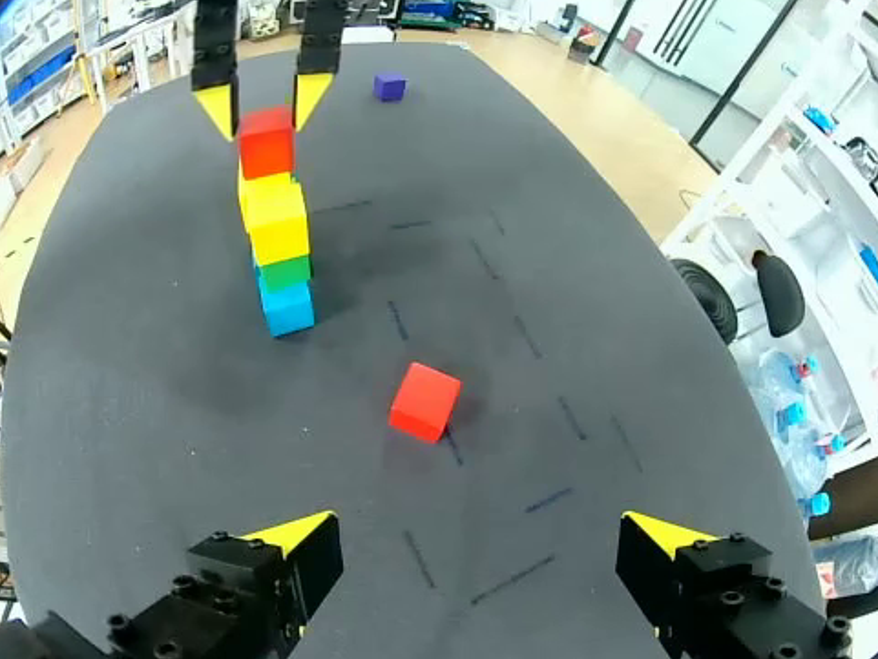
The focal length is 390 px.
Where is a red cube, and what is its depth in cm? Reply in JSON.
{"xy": [422, 406], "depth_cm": 20.2}
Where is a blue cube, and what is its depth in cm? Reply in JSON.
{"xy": [289, 313], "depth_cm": 20.9}
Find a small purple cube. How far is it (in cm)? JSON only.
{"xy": [391, 84], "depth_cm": 35.3}
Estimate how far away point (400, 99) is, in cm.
38.0
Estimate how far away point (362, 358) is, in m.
0.233
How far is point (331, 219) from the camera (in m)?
0.271
